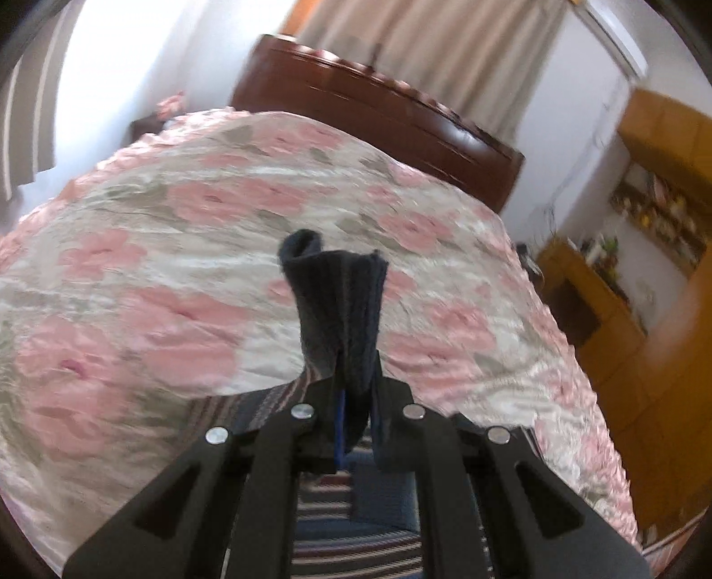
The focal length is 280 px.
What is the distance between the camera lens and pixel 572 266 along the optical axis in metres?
1.62

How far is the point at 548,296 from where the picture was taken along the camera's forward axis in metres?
1.79

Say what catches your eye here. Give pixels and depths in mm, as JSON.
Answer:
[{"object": "pink floral bedspread", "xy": [175, 248], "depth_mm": 424}]

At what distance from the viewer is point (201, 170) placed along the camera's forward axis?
0.63 m

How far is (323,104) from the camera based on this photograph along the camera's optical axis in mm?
1247

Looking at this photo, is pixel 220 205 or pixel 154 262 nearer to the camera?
pixel 154 262

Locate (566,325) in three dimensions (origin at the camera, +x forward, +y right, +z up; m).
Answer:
(1.576, 1.560, -0.266)

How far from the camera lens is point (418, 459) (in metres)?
0.06

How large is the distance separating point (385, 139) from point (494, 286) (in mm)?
1019

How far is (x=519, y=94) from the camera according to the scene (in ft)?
3.72

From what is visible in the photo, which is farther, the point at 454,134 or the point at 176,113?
the point at 454,134

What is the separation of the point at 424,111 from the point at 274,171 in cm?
105.6

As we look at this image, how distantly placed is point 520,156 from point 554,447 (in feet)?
5.72

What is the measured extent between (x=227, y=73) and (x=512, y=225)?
85.13 inches

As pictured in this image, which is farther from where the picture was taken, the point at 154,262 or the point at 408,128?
the point at 408,128

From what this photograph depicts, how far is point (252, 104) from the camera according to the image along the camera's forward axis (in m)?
1.17

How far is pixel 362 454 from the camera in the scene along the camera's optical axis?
0.33 m

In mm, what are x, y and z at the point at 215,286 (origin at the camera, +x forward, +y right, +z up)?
(419, -236, 6)
